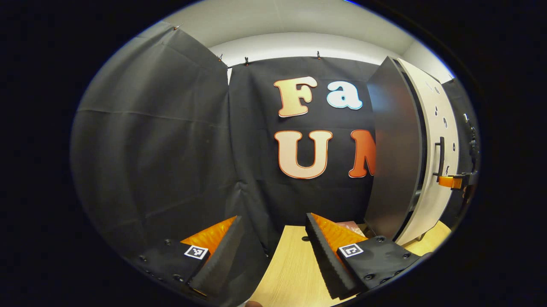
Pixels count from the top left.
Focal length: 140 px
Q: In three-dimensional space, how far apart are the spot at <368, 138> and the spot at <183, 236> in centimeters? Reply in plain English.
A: My estimate is 112.9 centimetres.
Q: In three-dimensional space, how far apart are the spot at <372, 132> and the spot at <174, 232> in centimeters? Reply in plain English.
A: My estimate is 118.6 centimetres.
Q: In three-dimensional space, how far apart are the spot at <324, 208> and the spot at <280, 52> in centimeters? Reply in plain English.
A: My estimate is 140.8 centimetres.
